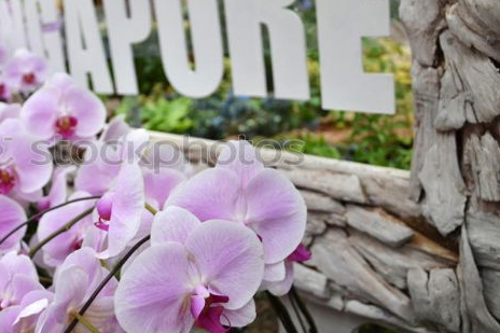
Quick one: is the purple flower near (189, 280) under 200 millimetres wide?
yep
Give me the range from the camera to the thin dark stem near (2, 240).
599 millimetres
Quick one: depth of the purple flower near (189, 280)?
506 millimetres
